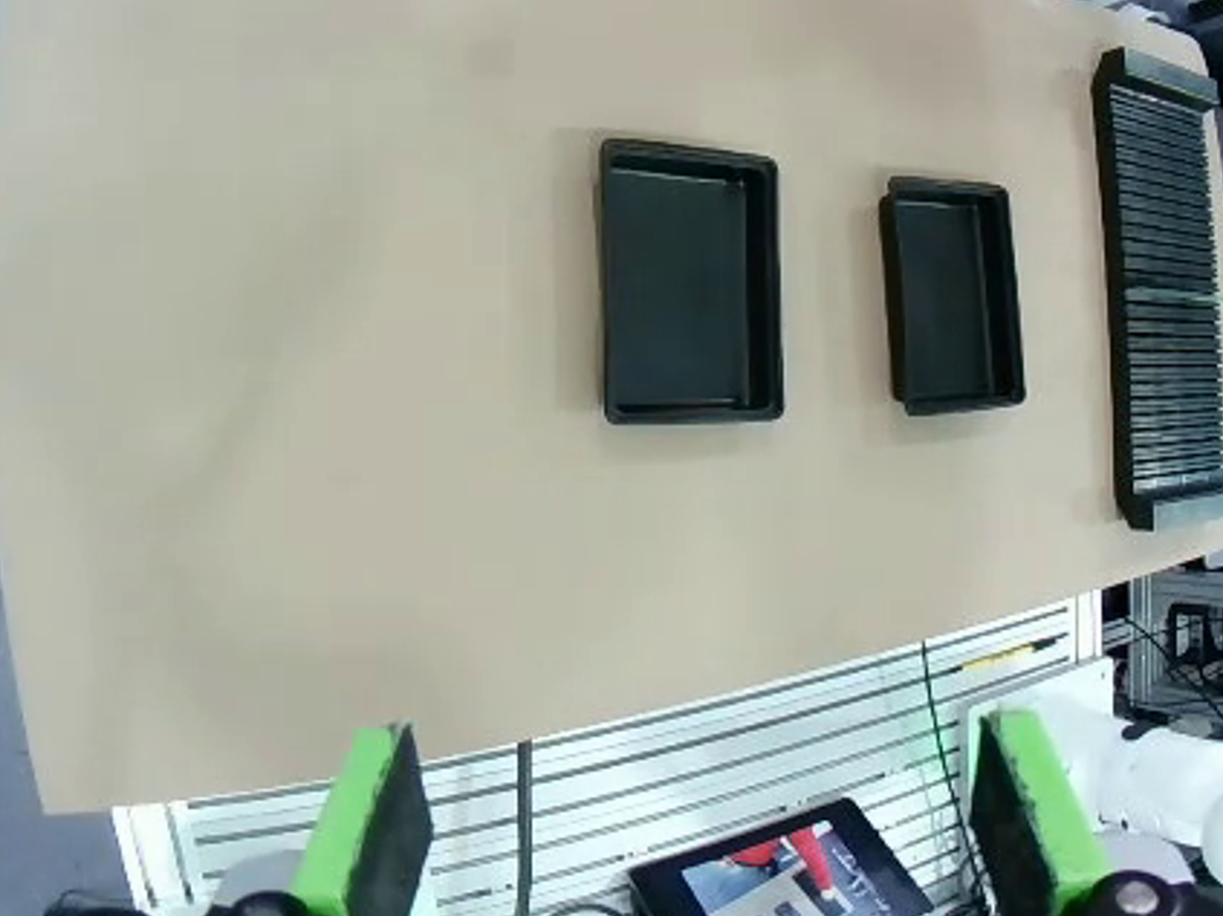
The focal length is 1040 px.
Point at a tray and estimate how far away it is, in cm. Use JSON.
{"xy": [683, 215], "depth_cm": 72.6}
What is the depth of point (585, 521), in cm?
68.9
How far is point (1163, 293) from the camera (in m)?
0.990
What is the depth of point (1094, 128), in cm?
97.0
